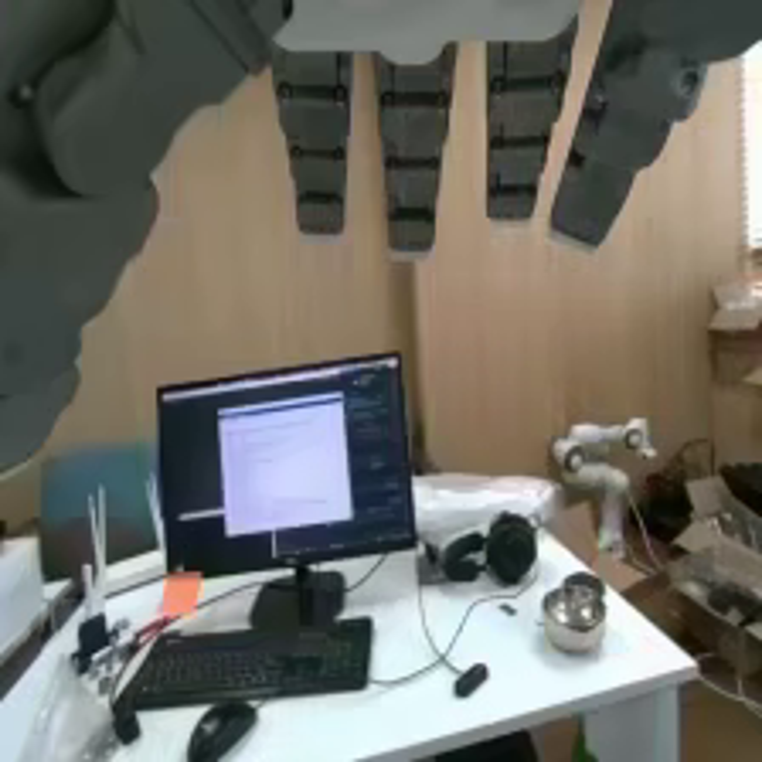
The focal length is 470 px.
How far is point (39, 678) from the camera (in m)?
0.913
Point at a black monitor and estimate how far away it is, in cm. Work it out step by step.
Position in the image: (297, 471)
Edge pixels: (165, 507), (409, 482)
Span in pixels = sqrt((409 - 165)^2 + (507 - 482)^2) = 245 px
Actual span ≈ 53.3 cm
Depth = focal length * actual span / span in pixels = 470 * 53.3 / 245 = 102.2 cm
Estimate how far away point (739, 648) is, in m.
1.785
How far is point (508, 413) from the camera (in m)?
2.714
